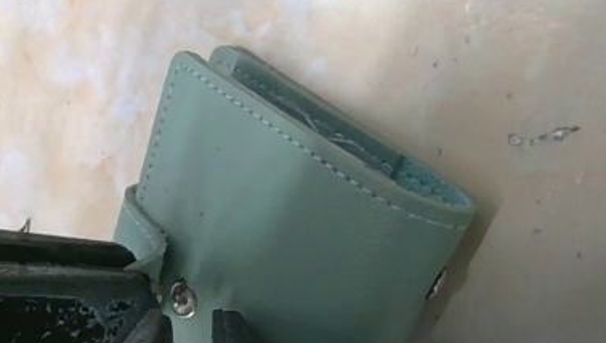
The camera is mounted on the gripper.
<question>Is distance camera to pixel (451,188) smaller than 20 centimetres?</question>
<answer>Yes.</answer>
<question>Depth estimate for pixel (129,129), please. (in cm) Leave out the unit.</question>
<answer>19.8</answer>
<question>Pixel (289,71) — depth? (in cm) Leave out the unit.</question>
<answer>15.7</answer>
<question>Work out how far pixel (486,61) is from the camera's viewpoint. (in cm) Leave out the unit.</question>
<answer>12.7</answer>
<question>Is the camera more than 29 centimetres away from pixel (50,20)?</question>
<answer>No.</answer>
